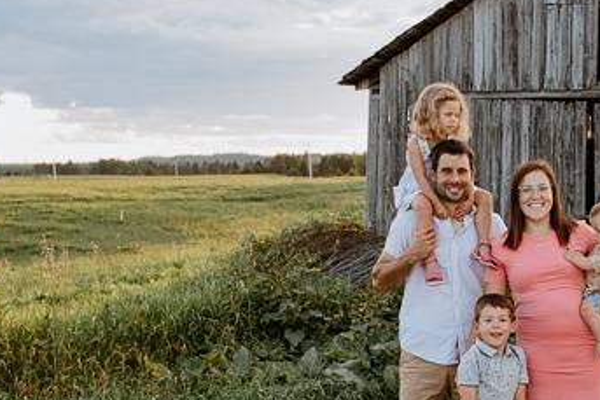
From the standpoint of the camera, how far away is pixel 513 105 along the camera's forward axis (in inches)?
553

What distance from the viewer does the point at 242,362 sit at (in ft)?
28.4

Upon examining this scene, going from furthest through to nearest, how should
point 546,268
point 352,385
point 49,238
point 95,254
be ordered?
point 49,238, point 95,254, point 352,385, point 546,268

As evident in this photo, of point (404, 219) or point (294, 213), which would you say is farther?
point (294, 213)

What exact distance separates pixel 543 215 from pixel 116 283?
10945 millimetres

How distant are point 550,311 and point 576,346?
219 millimetres

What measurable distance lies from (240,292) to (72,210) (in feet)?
68.5

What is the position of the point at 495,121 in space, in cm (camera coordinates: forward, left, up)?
(1420, -274, 110)

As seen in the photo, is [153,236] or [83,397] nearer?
[83,397]

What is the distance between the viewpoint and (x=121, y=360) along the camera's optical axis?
949cm

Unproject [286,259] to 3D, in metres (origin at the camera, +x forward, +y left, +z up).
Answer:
(12.90, 0.17, -0.75)

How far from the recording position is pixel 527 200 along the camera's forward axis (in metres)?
4.92

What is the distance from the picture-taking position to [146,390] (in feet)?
27.5

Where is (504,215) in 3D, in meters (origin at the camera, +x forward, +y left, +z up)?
(14.06, -2.84, -0.22)

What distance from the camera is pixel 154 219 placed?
2970 cm

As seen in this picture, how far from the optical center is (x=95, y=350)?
9.72 meters

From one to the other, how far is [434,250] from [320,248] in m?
9.22

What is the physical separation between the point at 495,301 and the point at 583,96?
9421mm

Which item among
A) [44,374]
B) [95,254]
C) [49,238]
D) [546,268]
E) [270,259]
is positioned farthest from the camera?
[49,238]

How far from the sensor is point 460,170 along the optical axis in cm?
500

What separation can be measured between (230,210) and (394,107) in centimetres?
1724

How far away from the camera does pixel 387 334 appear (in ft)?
29.9

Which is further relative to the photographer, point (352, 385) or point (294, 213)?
point (294, 213)
